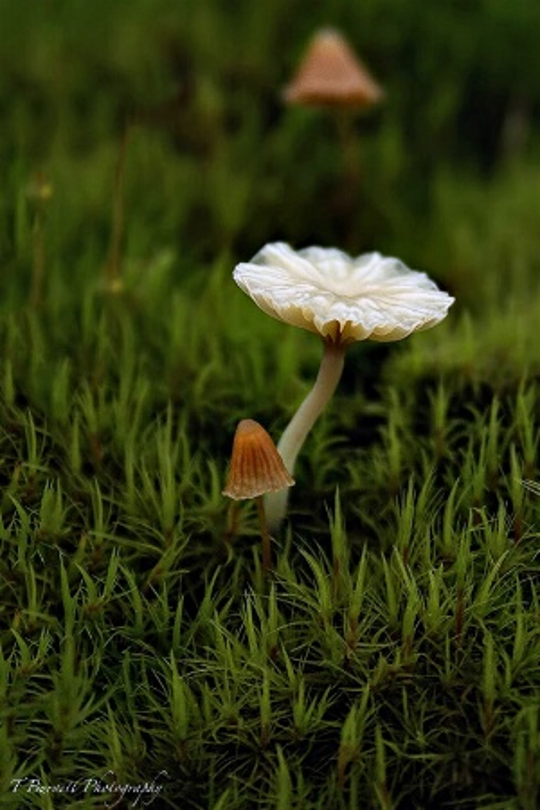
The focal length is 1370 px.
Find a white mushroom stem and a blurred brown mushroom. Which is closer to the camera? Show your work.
White mushroom stem: pixel (305, 425), depth ≈ 12.4 cm
Blurred brown mushroom: pixel (342, 99), depth ≈ 17.0 cm
Comparison: 12.4 < 17.0
Answer: white mushroom stem
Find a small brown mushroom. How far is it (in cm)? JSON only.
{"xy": [256, 474], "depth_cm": 11.5}
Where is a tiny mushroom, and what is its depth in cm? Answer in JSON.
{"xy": [333, 315], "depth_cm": 11.4}
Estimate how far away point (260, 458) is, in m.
0.12
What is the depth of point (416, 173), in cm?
19.0
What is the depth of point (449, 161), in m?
0.19
